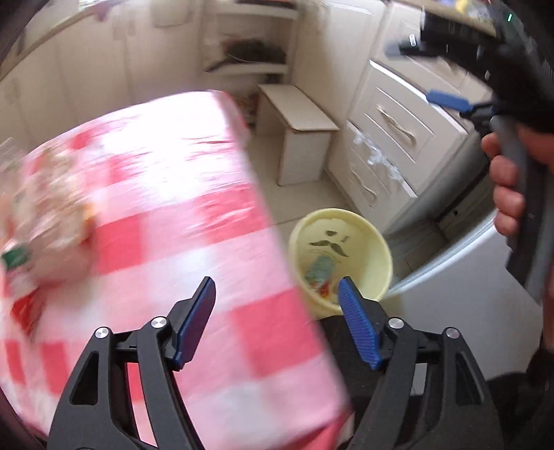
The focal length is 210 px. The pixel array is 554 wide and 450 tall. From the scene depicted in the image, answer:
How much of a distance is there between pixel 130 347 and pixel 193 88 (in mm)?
1163

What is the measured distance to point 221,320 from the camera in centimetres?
14.1

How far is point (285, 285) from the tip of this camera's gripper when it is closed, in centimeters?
3.5

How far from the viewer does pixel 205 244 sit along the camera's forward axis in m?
0.174

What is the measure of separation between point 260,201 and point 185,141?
13.8 cm

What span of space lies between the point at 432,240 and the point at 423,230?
0.224 feet

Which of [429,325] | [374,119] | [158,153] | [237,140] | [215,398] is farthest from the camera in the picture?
[374,119]

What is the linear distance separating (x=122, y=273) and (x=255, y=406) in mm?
150

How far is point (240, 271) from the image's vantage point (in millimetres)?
164

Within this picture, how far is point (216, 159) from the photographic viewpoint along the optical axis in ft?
0.757

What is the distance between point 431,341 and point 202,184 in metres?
0.223

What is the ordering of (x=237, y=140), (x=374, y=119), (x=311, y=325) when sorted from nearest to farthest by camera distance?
1. (x=311, y=325)
2. (x=237, y=140)
3. (x=374, y=119)

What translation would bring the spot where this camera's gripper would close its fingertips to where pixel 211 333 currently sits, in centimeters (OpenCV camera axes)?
(-4.6, 4.3, 0.4)

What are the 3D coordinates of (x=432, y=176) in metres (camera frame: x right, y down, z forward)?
(0.374, -0.115, 0.399)

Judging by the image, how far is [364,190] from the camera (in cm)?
63.3

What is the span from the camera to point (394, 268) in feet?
2.212

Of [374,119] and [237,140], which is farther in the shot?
[374,119]

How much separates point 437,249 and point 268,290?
3.151ft

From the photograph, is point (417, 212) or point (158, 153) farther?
point (417, 212)

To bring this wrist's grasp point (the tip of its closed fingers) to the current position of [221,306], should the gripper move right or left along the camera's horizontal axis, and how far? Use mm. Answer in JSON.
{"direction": "left", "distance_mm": 40}

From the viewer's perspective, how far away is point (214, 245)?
0.174 meters

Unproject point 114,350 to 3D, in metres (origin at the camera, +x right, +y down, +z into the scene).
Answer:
(-0.062, 0.049, 0.054)

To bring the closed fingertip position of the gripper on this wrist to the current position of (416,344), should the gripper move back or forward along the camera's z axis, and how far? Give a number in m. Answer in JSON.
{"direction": "back", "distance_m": 0.075}

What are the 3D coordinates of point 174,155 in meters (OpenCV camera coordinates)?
(-0.122, -0.083, 0.227)

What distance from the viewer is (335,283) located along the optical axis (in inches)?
20.77

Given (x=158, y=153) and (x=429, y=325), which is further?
(x=429, y=325)

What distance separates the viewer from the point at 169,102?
0.974 feet
